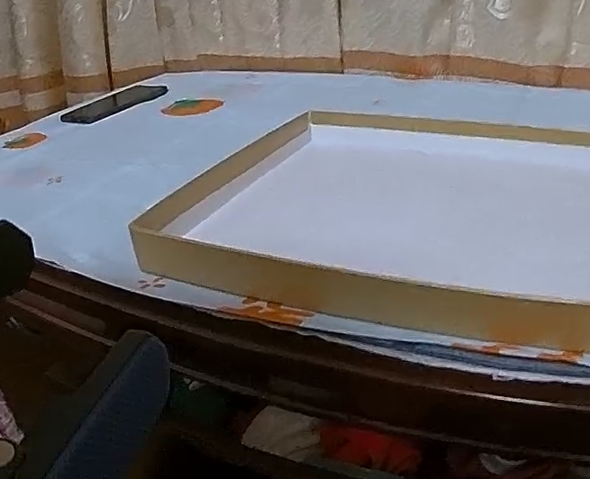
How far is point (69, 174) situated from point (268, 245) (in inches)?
10.39

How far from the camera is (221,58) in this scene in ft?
2.890

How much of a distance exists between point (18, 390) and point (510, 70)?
0.764 metres

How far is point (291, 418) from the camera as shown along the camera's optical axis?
31.9 cm

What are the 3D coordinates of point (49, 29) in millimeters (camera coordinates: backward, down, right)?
(-938, -381, -490)

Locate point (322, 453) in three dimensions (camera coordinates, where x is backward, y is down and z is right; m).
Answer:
(-0.296, 0.121, 0.012)

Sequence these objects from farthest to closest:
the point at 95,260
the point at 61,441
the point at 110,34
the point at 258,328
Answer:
the point at 110,34 → the point at 95,260 → the point at 258,328 → the point at 61,441

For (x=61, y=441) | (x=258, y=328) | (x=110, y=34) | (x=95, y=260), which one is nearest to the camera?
(x=61, y=441)

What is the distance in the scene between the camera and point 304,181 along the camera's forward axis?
443 millimetres

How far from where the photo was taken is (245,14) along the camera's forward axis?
81.7 centimetres

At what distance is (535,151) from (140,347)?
1.362 feet

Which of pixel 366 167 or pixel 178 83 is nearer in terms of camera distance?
pixel 366 167

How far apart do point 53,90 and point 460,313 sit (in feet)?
3.219

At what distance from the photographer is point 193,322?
0.980 ft

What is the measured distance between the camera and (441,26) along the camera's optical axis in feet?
2.312

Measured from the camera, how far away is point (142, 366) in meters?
0.106

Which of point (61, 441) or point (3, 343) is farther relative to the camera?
point (3, 343)

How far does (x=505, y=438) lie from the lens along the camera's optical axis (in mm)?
238

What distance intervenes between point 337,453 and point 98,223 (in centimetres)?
24.1

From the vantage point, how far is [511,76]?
69.2 centimetres

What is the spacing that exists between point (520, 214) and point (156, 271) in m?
0.241

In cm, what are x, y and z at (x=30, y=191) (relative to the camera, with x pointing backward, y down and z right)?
(-47.9, -3.8, -25.2)
